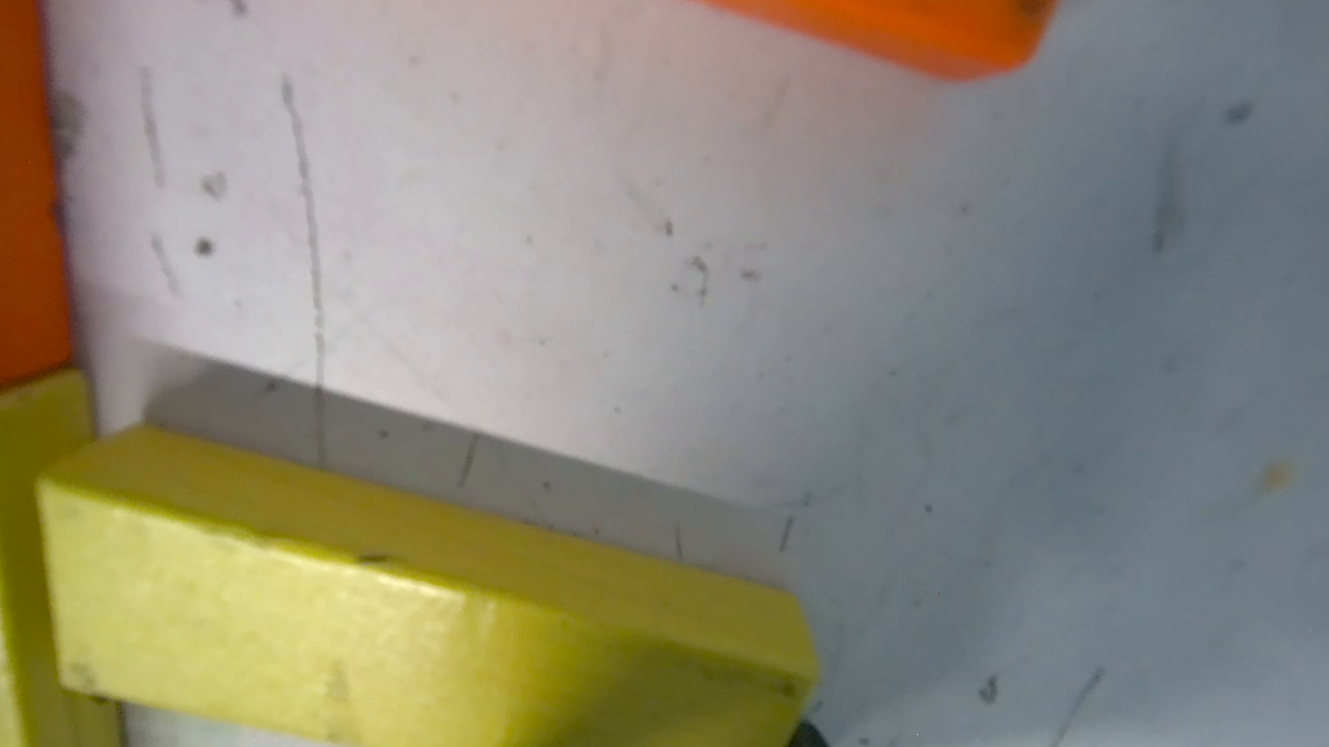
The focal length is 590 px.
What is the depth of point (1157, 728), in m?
0.09
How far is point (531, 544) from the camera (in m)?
0.07
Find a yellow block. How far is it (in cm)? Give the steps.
Location: (270, 594)
Opposite edges: (46, 544), (803, 707)
Size in the image = √((803 - 46)² + (707 - 544)²) = 774 px
Physical size ≈ 8.7 cm
Depth = focal length · physical size / size in the image = 590 · 8.7 / 774 = 6.6 cm
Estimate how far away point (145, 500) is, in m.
0.06
